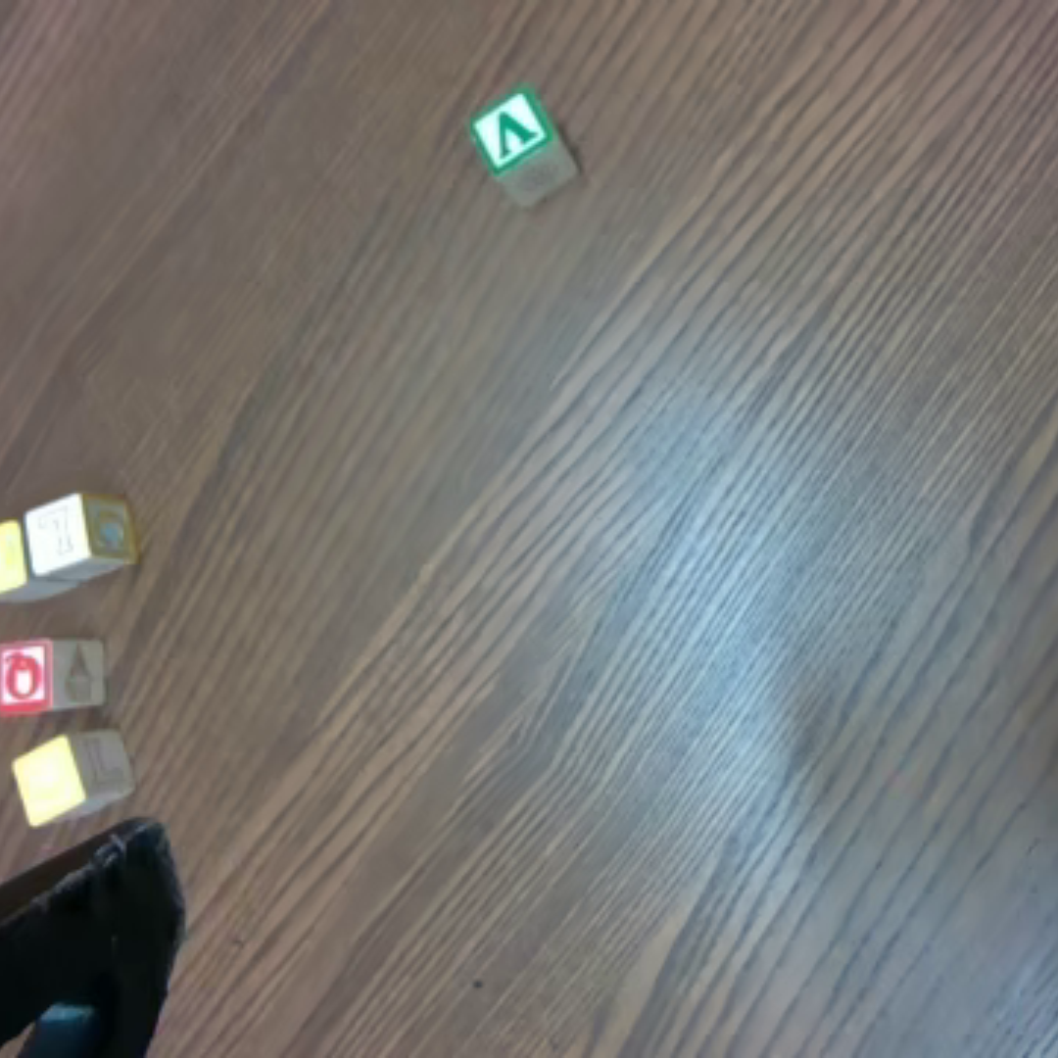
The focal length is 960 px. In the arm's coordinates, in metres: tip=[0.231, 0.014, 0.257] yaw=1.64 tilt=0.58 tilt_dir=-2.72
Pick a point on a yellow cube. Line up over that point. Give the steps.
Yellow cube: at (4, 583)
Going straight down, the gripper lands at: (794, 696)
Offset right in the picture ≈ -0.342 m
Offset up in the picture ≈ 0.042 m
Picture right, in the arm's axes = (cos(yaw), sin(yaw)) = (cos(1.64), sin(1.64)) = (-0.069, 0.998)
Picture up, in the arm's axes = (-sin(yaw), cos(yaw)) = (-0.998, -0.069)
Move = offset right × picture right + offset up × picture up = -0.342 × (-0.069, 0.998) + 0.042 × (-0.998, -0.069) = (-0.018, -0.344) m
Goal = tip + move = (0.231, 0.014) + (-0.018, -0.344) = (0.213, -0.330) m
Distance to move = √((-0.018)² + (-0.344)²) = 0.344 m
Already lined up (within 0.02 m)? 0.344 ≥ 0.02, so no
